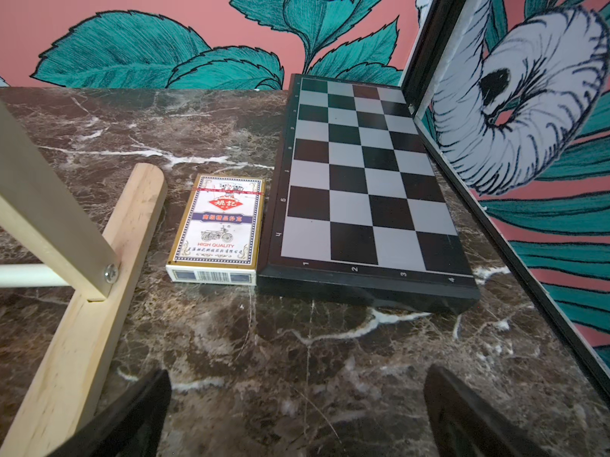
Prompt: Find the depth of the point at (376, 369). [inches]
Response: About 6.2 inches from the camera.

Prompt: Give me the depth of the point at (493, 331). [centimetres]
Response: Roughly 18.3 centimetres.

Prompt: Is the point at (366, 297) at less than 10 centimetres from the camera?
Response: nope

